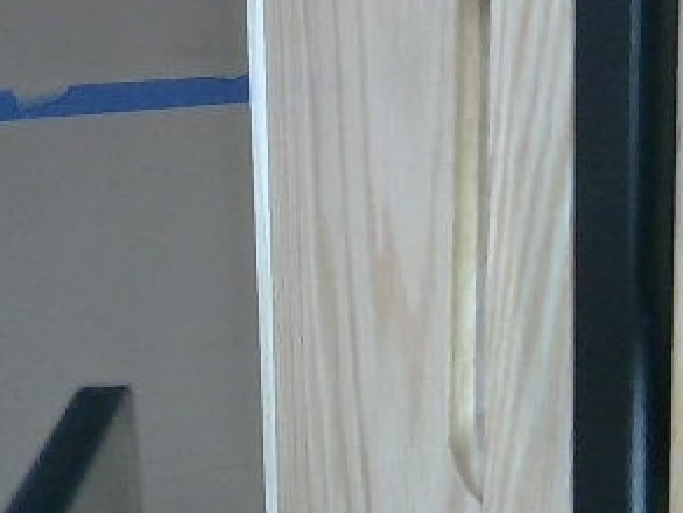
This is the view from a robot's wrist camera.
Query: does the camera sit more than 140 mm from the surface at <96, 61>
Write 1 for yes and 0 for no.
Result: 1
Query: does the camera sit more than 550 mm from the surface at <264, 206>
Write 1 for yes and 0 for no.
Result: 0
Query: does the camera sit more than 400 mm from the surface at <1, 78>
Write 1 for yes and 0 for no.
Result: 0
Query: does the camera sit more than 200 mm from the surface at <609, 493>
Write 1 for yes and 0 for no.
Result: 0
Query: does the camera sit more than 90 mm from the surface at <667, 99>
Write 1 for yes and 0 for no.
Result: 1
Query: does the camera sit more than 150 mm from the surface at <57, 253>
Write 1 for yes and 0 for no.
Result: 1
